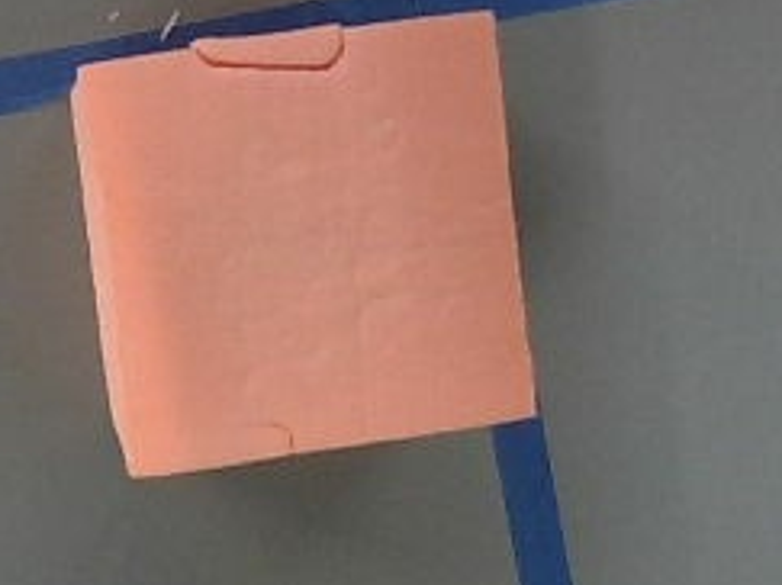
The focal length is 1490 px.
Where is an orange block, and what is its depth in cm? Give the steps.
Position in the image: (294, 188)
Edges: (95, 268), (513, 217)
Apparent size = sqrt((513 - 95)**2 + (268 - 217)**2) = 421 px
Real size ~ 6.1 cm
Distance from the camera = focal length * real size / apparent size = 1490 * 6.1 / 421 = 21.6 cm
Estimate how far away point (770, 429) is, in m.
0.283
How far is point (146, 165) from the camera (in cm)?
21.1
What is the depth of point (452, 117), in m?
0.214
